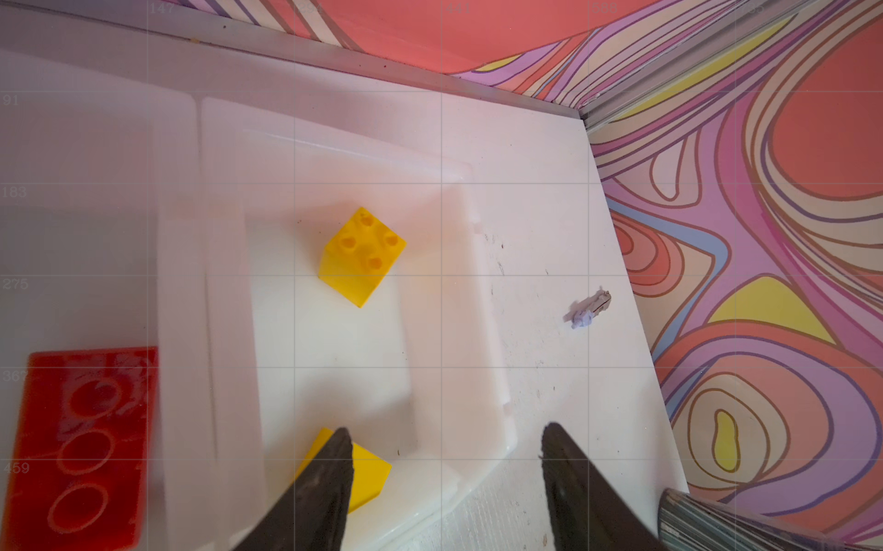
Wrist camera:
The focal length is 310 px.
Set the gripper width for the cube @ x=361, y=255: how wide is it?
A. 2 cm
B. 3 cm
B. 3 cm

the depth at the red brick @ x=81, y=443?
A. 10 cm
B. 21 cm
A. 10 cm

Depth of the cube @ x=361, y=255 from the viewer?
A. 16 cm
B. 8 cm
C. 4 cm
A. 16 cm

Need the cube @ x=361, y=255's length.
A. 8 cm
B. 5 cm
B. 5 cm

